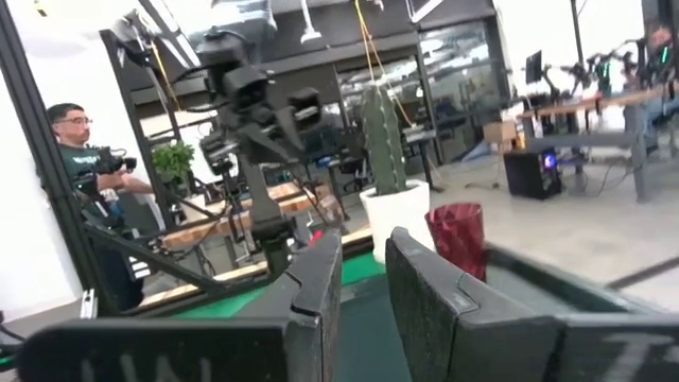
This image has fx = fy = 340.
i need the depth for the point at (57,266)
Options: 127.1 inches | 275.2 inches
127.1 inches
Tell me how far into the scene the point at (241,86) sits, measured from the camera.
Options: 66.5 inches | 17.8 inches | 42.8 inches | 27.6 inches
17.8 inches
I wonder if the point at (21,184) is further away from the camera than the point at (224,127).
Options: Yes | No
Yes
Guess how far the point at (63,193) is from the lens.
Options: 10.7 inches | 17.0 inches | 42.9 inches | 27.0 inches
27.0 inches
So how far away from us is the point at (382,133) in this picture?
Options: 14.8 inches | 8.3 inches | 26.2 inches | 4.7 inches
26.2 inches
the depth at the point at (392,41)?
Options: 1357.6 inches | 707.6 inches | 368.8 inches | 192.3 inches
192.3 inches
Any idea how far the point at (21,184) is from the point at (63,193)?
Options: 273.5 inches | 132.6 inches | 1163.3 inches | 564.0 inches
132.6 inches
How long would a straight line from the point at (241,86) to the point at (224,127) be?
Options: 2.3 inches | 1.5 inches | 1.0 inches | 3.5 inches
2.3 inches
